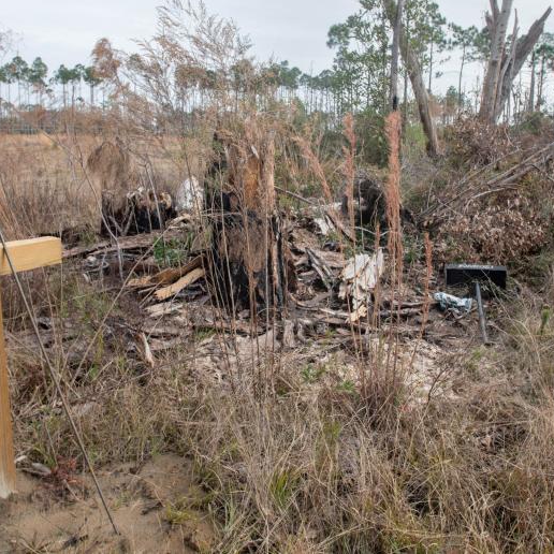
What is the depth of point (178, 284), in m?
4.363
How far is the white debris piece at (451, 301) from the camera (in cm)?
443.4
